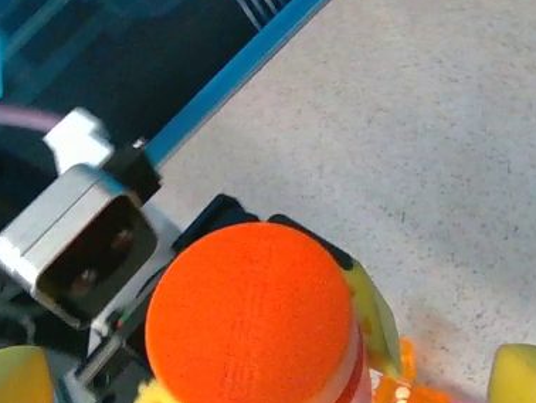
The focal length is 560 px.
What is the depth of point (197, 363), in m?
0.121
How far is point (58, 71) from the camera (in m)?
0.727
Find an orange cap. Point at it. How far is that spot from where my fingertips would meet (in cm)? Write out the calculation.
Where the fingertips would meet: at (268, 373), depth ≈ 9.3 cm
Orange cap: at (253, 342), depth ≈ 12.2 cm
Forward = object depth − fingertip depth = 12.2 − 9.3 = 2.9 cm
Right of the fingertips ≈ -0.3 cm
Down from the fingertips ≈ 0.4 cm
Total distance = √(forward² + right² + down²) = √(2.9² + (-0.3)² + 0.4²) = 2.9 cm
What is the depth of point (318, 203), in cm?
60.2
